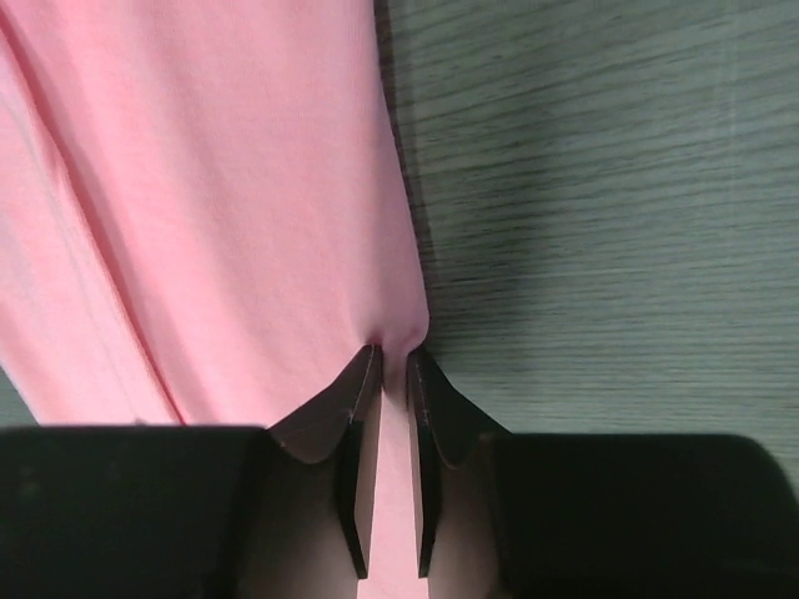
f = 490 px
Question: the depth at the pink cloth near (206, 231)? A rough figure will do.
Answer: 15 centimeters

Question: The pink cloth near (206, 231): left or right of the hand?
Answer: Left

